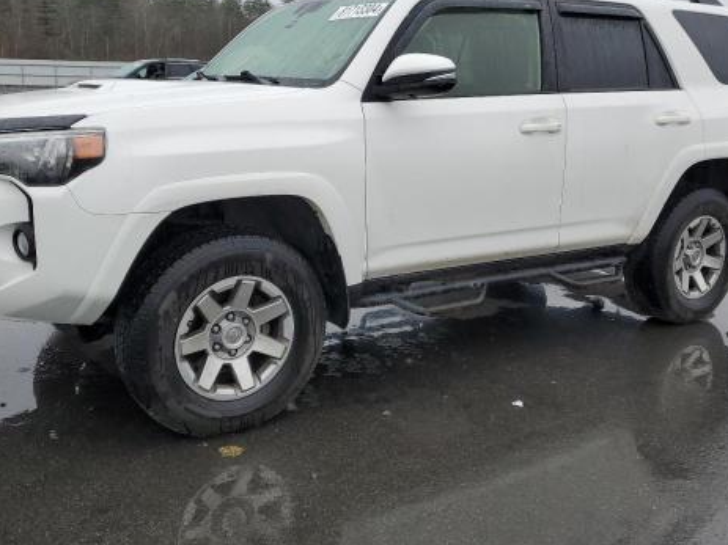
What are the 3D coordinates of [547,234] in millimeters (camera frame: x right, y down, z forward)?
(1016, -210, 4381)

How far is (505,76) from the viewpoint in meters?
4.15

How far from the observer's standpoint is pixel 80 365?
14.0ft

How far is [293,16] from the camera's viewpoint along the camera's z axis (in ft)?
14.8

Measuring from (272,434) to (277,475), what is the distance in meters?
0.38

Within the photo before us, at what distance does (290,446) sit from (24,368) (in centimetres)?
168

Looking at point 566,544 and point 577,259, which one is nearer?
point 566,544

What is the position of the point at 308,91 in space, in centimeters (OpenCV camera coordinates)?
(-25, -82, 353)

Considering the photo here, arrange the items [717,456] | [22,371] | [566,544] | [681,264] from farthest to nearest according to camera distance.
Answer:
[681,264], [22,371], [717,456], [566,544]

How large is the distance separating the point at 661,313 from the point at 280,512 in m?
3.24

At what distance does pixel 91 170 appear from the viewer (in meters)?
2.99

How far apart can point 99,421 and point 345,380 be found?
1.27 meters

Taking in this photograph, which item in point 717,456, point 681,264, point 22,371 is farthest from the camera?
point 681,264

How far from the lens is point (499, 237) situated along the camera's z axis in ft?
13.7

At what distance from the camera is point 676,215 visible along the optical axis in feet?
16.2

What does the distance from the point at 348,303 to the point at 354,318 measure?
1548 millimetres

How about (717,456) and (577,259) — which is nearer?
(717,456)

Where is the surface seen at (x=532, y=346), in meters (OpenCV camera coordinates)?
(1.03, 0.45, 4.89)

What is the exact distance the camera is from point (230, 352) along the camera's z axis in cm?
349

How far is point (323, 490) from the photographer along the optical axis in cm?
313

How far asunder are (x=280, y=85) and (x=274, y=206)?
62 centimetres

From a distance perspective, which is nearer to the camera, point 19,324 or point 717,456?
point 717,456

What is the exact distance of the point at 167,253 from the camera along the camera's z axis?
332cm
